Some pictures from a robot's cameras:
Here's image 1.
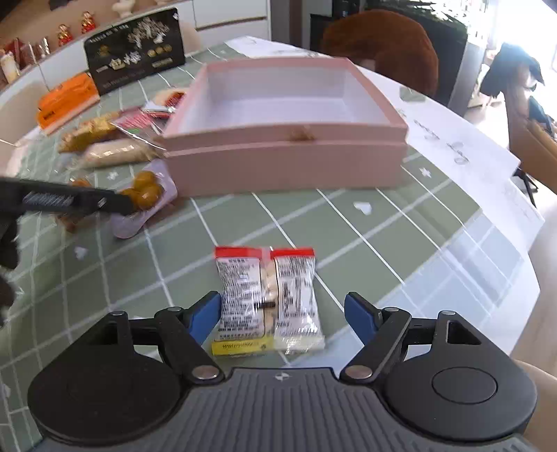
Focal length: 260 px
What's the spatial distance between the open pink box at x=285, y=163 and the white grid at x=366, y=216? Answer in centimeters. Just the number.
8.0
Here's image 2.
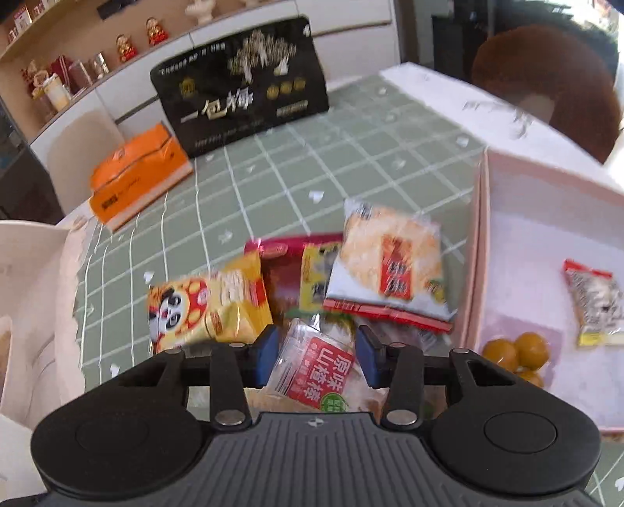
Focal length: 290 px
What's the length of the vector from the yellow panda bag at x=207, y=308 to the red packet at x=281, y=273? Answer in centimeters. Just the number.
6.4
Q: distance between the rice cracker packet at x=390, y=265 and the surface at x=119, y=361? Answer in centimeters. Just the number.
26.0
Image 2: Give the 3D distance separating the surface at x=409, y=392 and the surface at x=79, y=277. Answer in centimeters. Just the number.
43.1
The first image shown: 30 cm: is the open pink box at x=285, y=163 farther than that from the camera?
Nope
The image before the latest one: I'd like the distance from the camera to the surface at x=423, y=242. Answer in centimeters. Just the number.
19.6
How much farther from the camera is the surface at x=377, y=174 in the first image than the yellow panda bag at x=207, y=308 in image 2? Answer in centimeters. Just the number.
3.3
